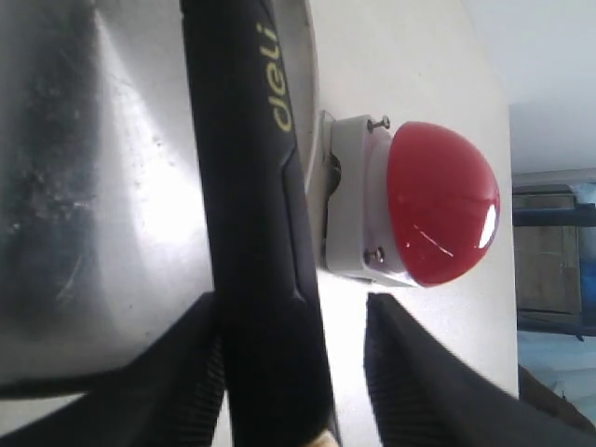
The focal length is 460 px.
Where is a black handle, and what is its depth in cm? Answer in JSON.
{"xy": [277, 381], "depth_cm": 9.1}
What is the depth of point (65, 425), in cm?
6.2
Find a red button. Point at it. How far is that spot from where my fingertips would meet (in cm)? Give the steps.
Where the fingertips would meet: at (302, 324), depth ≈ 12.0 cm
Red button: at (441, 182), depth ≈ 22.2 cm
Ahead = object depth - fingertip depth = 22.2 - 12.0 = 10.2 cm
Right of the fingertips ≈ 6.9 cm
Down from the fingertips ≈ -4.2 cm
Straight-line distance = √(ahead² + right² + down²) = √(10.2² + 6.9² + (-4.2)²) = 13.0 cm
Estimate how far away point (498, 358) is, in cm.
62.9
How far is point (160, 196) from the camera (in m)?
0.145
